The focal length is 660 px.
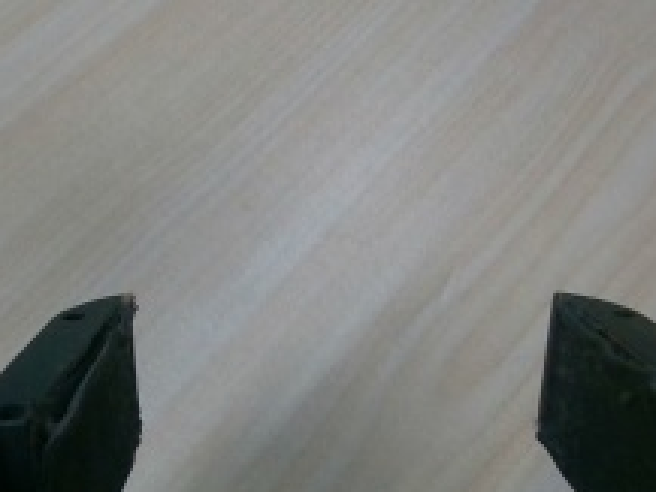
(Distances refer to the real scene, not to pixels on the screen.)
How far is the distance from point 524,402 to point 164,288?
81 mm

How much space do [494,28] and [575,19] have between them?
23mm

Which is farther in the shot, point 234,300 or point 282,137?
point 282,137

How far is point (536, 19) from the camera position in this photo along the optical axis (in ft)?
0.61

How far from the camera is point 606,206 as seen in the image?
0.16 m

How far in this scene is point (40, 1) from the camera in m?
0.18

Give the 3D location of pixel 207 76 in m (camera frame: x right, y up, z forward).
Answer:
(-0.032, 0.044, 0.173)

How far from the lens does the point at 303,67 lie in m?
0.17

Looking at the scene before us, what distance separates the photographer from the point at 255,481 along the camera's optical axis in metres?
0.13

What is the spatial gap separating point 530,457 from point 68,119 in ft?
0.44

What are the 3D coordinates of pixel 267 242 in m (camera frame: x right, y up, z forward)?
(-0.014, 0.001, 0.152)

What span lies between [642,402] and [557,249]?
0.08 metres

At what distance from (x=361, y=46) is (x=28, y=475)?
0.474 ft

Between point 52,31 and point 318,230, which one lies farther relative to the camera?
point 52,31

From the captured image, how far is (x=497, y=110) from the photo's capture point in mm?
173

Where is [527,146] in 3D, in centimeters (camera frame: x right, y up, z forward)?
(4.9, 2.4, 16.8)

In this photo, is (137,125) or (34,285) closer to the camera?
(34,285)

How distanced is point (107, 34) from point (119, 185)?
48mm

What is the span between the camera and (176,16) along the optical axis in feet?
0.59

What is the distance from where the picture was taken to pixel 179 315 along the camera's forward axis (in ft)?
0.47

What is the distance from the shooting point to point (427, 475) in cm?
13.0
